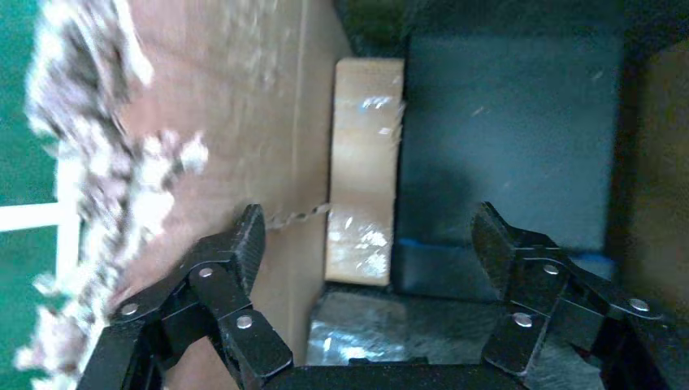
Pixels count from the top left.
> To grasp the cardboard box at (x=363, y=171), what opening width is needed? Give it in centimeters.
About 5.5 centimeters
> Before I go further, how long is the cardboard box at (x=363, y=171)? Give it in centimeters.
About 18.9 centimeters
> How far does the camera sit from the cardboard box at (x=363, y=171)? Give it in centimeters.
About 29.6 centimeters
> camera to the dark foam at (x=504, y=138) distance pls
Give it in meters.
About 0.303 meters
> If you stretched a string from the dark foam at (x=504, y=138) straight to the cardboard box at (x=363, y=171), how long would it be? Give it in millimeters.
About 125 millimeters
